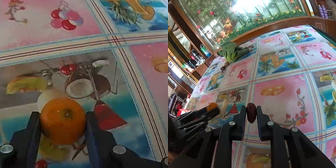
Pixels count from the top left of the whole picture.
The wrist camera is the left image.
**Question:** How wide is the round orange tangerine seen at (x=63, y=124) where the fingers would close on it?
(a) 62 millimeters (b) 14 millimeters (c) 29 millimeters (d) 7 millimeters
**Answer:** c

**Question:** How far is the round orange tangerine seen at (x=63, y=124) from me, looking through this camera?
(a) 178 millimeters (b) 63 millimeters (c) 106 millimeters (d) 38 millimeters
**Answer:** c

